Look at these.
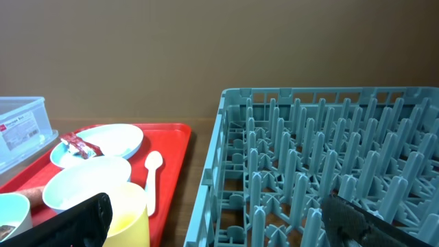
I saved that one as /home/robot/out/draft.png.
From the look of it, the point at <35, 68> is 62.8 centimetres from the camera.
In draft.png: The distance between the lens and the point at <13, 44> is 60.3 centimetres.
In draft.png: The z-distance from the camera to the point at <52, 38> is 58.7 centimetres.
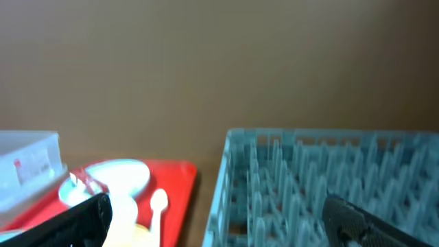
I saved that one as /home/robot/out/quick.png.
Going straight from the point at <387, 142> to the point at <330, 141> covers 13.1 centimetres.
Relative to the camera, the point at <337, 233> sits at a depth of 8.4 centimetres.
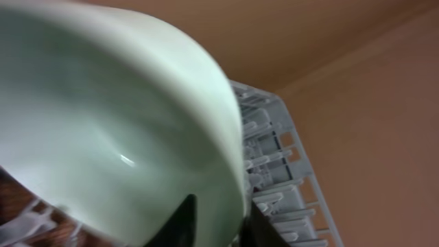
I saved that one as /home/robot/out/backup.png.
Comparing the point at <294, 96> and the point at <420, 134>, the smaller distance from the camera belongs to the point at <420, 134>.
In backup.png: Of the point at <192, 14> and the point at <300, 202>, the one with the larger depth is the point at <300, 202>.
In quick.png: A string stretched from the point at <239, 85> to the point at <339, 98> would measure 25.8 centimetres.
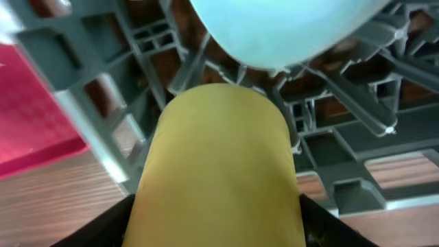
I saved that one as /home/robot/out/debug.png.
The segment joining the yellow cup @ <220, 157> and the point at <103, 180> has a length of 26.6 centimetres.
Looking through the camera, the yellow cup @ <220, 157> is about 7.7 centimetres away.
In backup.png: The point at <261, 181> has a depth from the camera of 43.7 centimetres.
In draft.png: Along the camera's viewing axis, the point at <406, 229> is 28.2 centimetres out.
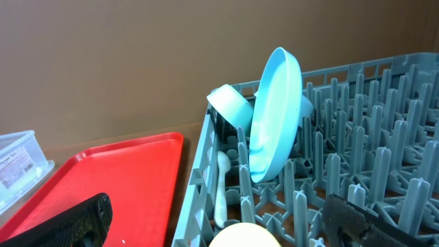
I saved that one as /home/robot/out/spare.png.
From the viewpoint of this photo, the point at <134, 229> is 33.1 centimetres away.
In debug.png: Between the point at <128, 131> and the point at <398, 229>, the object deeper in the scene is the point at <398, 229>.
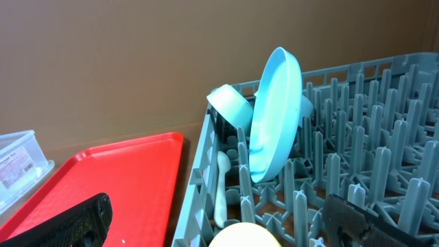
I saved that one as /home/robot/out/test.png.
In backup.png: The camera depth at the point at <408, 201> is 42.1 centimetres.
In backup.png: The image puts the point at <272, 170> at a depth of 46.2 centimetres.
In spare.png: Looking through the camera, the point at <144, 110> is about 63.1 centimetres away.
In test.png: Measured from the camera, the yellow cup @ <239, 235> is 19.1 centimetres away.
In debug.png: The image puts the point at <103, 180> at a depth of 28.7 centimetres.
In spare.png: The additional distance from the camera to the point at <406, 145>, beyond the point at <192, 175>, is 9.7 centimetres.
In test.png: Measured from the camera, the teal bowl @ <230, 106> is 39.6 centimetres away.
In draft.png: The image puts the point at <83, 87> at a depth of 64.0 centimetres.
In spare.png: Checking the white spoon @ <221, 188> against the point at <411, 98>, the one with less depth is the white spoon @ <221, 188>.
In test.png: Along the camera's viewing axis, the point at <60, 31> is 54.0 centimetres out.
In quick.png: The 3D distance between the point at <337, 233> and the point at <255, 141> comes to 48.4 centimetres.
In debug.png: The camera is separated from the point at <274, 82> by 20.6 centimetres.
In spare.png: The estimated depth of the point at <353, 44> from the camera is 54.7 centimetres.
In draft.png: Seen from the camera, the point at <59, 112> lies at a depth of 68.5 centimetres.
